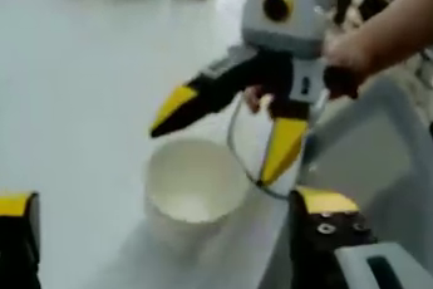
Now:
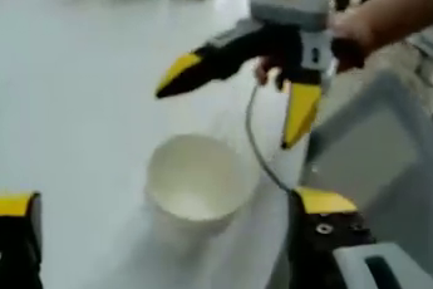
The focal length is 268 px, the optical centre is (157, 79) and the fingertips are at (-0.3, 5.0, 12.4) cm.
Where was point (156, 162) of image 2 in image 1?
[155, 165]
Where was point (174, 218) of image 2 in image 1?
[172, 220]
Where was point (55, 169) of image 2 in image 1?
[56, 168]
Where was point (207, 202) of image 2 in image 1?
[205, 204]
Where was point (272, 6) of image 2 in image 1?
[267, 32]
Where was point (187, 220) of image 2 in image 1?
[185, 222]
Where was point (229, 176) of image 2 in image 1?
[226, 178]
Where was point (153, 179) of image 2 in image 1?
[152, 181]
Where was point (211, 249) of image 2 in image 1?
[208, 249]
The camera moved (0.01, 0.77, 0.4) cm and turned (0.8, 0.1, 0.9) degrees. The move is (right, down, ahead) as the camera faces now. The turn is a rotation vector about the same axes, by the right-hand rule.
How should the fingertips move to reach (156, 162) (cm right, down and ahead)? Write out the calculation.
Same point in image 1: (155, 165)
Lens distortion: small
With the camera's turn undone = (155, 165) rotated by (-0.8, -0.1, -0.9) degrees = (156, 169)
Shift in y = 169 - 162 = 7 px, too small to triangulate
Depth by eye ≈ 18.9 cm
Right of the camera = (x - centre x) · depth / focal length = (156 - 157) · 18.9 / 268 = -0.1 cm
Down from the camera = (y - centre y) · depth / focal length = (162 - 79) · 18.9 / 268 = 5.9 cm
From the fingertips = (right, down, depth) - fingertips = (-0.1, 5.9, 18.9) - (-0.3, 5.0, 12.4) = (0.2, 0.9, 6.5) cm
Between the fingers? no
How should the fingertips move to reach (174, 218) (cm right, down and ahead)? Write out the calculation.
Same point in image 1: (172, 220)
Lens distortion: too large to triangulate
Depth by eye ≈ 15.8 cm
Right of the camera ≈ 1.1 cm
Down from the camera ≈ 9.0 cm
From the fingertips = (right, down, depth) - fingertips = (1.1, 9.0, 15.8) - (-0.3, 5.0, 12.4) = (1.4, 4.0, 3.4) cm
Between the fingers? no
